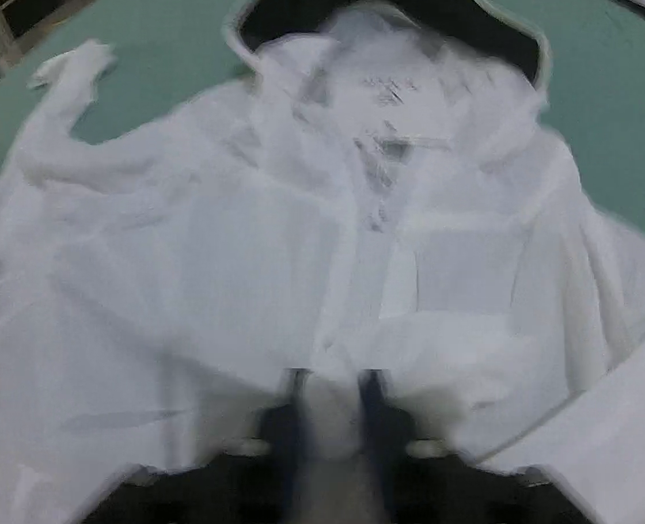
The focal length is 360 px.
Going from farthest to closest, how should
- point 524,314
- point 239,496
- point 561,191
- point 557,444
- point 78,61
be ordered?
point 78,61, point 561,191, point 524,314, point 557,444, point 239,496

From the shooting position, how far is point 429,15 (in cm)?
22.4

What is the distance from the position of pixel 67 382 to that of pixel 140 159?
137mm

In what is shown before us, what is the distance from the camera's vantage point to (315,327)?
14.2cm

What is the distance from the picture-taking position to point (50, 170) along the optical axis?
0.647ft

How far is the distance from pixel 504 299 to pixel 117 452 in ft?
0.60

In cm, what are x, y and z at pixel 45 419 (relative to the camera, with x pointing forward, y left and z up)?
(12.6, 14.4, -7.6)

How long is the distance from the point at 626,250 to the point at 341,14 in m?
0.29

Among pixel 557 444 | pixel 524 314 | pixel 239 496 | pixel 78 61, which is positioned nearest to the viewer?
pixel 239 496

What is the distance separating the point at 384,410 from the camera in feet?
0.33

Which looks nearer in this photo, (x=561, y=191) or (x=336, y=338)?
(x=336, y=338)

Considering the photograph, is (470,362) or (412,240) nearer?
(470,362)

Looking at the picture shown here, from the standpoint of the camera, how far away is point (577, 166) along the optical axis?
0.18 metres

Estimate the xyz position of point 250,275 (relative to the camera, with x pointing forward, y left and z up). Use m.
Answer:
(0.156, 0.032, -0.006)

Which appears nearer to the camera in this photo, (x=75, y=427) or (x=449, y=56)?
(x=75, y=427)

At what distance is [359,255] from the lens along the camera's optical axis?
15.7 cm

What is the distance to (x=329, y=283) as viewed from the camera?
151mm

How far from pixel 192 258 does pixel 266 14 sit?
190 millimetres

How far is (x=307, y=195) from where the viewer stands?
6.83 inches

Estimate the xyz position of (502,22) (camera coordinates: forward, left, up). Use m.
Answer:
(0.177, -0.119, 0.167)

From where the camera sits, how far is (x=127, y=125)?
236 millimetres

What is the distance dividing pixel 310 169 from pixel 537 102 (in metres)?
0.16

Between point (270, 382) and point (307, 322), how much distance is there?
0.095 ft
